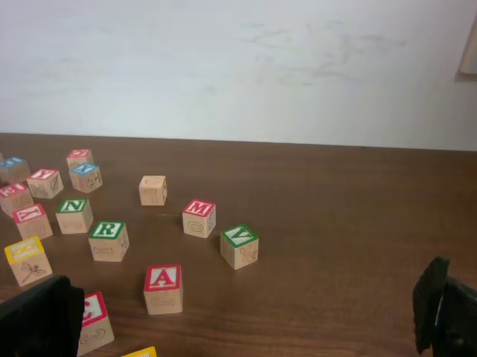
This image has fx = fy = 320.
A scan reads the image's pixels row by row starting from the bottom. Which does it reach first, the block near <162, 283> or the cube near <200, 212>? the block
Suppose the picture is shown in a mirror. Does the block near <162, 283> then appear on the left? no
